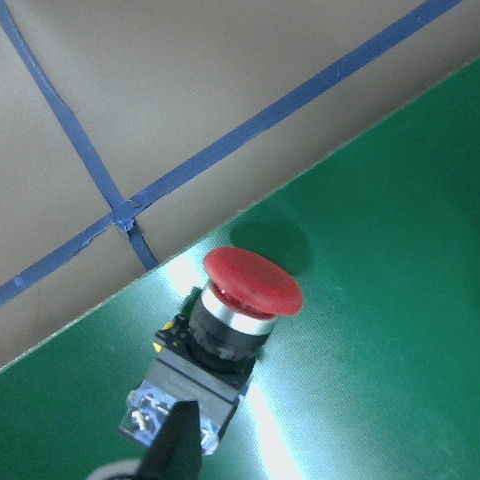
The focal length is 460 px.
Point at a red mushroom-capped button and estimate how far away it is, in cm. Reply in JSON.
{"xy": [245, 277], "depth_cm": 16.5}
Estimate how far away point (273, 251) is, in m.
0.187
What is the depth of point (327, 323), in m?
0.188
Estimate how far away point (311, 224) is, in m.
0.184
